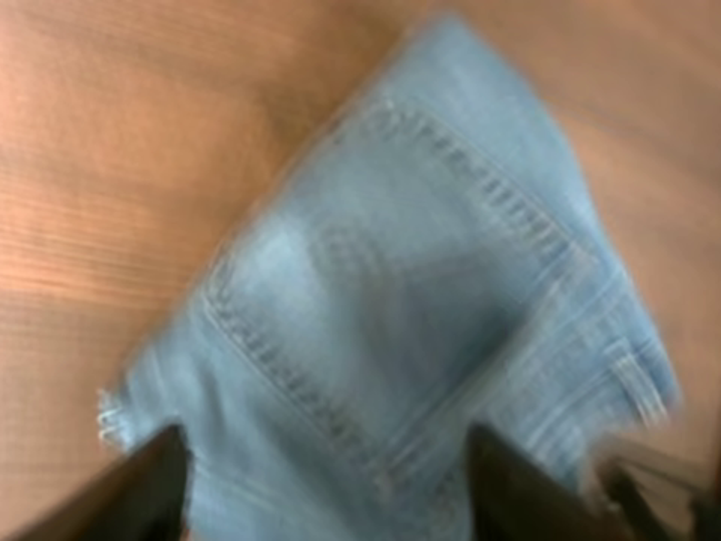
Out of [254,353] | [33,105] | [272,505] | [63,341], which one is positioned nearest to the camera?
[33,105]

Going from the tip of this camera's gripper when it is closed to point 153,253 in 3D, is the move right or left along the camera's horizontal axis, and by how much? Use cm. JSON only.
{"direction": "left", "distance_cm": 8.1}

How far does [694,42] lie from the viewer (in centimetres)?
30.0

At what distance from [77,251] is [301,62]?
122 mm

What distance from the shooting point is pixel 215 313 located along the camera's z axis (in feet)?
0.708

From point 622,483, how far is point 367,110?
205 mm

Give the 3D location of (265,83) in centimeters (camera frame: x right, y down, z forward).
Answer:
(-4.0, -7.9, 20.4)

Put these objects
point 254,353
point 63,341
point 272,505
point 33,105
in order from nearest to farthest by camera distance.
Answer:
1. point 33,105
2. point 63,341
3. point 254,353
4. point 272,505

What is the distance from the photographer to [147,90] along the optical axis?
7.32 inches

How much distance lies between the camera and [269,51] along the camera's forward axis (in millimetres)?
201

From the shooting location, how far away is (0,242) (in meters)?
0.178

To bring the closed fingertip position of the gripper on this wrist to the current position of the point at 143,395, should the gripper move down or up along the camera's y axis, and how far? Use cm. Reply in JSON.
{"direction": "down", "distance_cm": 2.3}

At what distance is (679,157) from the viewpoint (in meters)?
0.322

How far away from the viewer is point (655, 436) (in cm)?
39.8

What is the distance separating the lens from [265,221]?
0.215 meters

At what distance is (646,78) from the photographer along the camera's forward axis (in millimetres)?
292

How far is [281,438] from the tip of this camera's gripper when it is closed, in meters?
0.158

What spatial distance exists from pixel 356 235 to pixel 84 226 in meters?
0.116

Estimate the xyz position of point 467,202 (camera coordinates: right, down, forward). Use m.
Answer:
(0.053, -0.034, 0.248)

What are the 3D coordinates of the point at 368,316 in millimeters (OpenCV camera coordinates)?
(4, 23, 244)

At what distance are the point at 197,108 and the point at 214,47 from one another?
0.025 m

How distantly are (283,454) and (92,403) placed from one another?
9.4 cm

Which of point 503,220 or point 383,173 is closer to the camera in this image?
point 383,173

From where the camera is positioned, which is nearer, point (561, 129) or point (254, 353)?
point (254, 353)

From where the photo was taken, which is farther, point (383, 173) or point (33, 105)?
point (383, 173)

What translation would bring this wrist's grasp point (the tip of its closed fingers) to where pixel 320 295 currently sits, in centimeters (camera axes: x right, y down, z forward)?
(-1.2, -2.2, 13.6)

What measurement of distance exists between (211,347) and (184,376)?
0.018 metres
